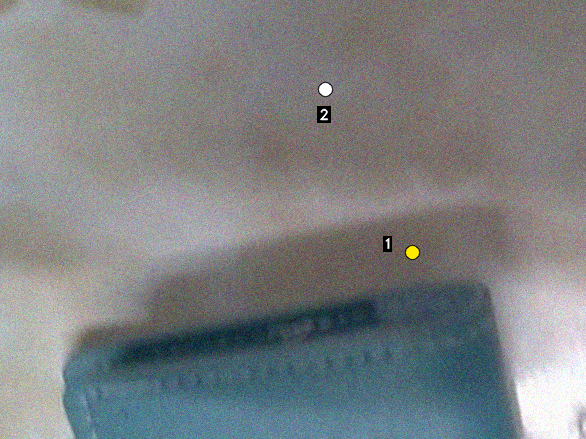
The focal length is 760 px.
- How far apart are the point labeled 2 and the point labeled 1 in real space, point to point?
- 30 millimeters
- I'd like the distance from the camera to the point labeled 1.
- 127 millimeters
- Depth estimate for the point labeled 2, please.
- 123 millimeters
